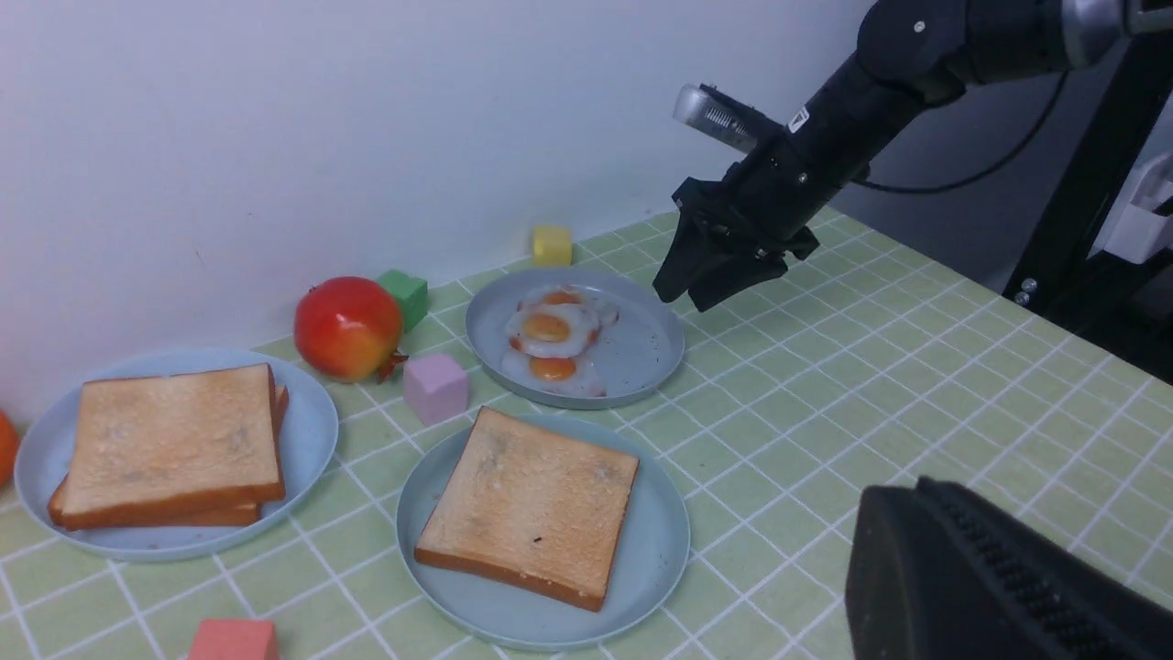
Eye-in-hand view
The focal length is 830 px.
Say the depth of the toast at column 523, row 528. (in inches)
20.4 in
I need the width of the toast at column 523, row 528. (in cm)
11.3 cm
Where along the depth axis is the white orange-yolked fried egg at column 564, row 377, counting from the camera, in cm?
69.9 cm
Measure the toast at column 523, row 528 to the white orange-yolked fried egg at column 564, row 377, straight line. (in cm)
20.0 cm
